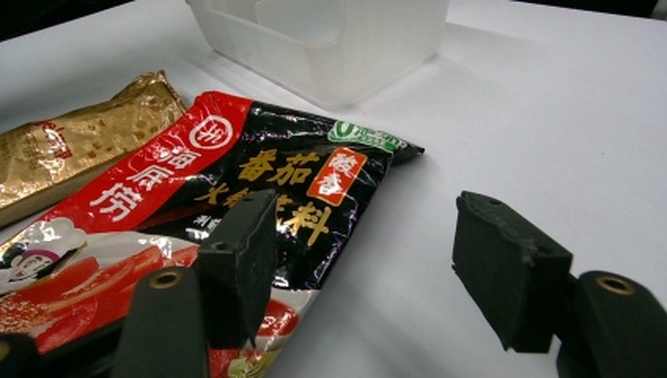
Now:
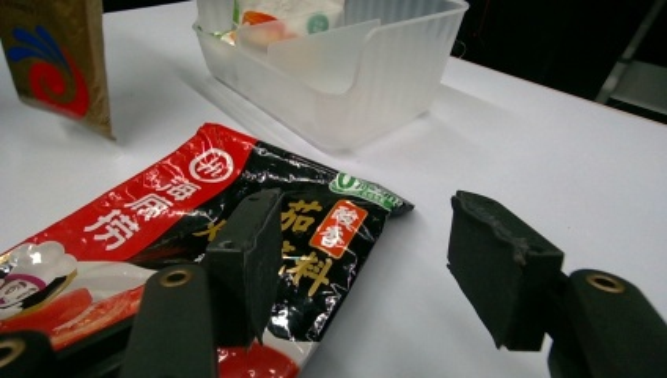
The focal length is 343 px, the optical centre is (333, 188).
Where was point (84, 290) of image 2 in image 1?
[91, 258]
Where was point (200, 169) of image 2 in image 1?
[200, 137]
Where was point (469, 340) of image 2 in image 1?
hidden
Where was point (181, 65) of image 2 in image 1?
[184, 45]
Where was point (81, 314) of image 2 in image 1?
[87, 279]
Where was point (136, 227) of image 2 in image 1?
[139, 198]
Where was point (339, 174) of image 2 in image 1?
[336, 122]
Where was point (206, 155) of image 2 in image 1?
[205, 123]
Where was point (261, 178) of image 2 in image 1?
[260, 138]
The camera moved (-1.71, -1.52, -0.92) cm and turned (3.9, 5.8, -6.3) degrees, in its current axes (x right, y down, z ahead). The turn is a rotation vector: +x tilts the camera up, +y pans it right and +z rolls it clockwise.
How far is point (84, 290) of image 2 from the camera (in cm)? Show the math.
Match in image 1: (91, 258)
Lens distortion: small
Corrected for the turn = (91, 258) rotated by (-3.9, -5.8, 6.3) degrees = (22, 258)
Shift in x = 22 - 84 = -62 px
Pixels from centre = 22 - 333 = -311 px
Depth = (focal length * move right - pixels from centre * move ahead) / shift = (343 * (-1.71) - (-311) * (-0.92)) / (-62) = (-586.53 - 286.12) / (-62) = -872.65 / (-62) = 14.1 cm
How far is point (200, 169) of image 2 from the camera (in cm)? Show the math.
Match in image 1: (200, 137)
Lens distortion: small
Corrected for the turn = (200, 137) rotated by (-3.9, -5.8, 6.3) degrees = (165, 142)
Shift in x = 165 - 200 = -35 px
Pixels from centre = 165 - 333 = -168 px
Depth = (focal length * move right - pixels from centre * move ahead) / shift = (343 * (-1.71) - (-168) * (-0.92)) / (-35) = (-586.53 - 154.56) / (-35) = -741.09 / (-35) = 21.2 cm
